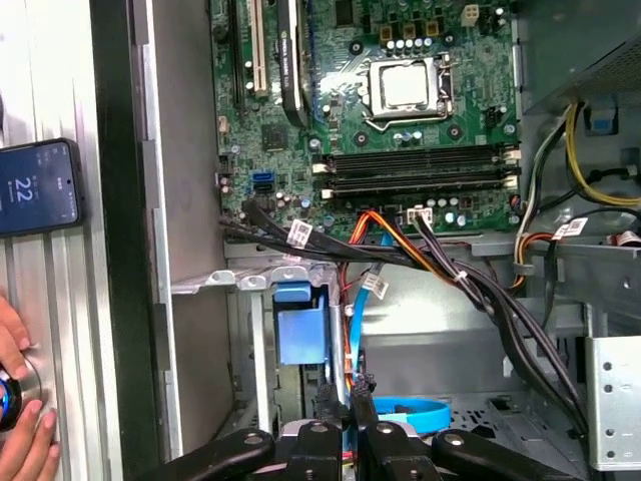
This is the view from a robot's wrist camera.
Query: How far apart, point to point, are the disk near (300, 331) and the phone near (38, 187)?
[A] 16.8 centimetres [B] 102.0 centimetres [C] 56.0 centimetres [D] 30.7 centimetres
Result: D
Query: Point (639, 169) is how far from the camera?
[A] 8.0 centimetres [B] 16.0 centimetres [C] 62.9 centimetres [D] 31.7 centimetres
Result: D
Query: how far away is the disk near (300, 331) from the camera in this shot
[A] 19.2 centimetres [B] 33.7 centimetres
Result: A
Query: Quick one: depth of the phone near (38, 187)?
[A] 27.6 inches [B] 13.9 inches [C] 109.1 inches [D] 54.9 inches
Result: B
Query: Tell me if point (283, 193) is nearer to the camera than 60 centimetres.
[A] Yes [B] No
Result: A
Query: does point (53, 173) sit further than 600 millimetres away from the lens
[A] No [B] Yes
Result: A
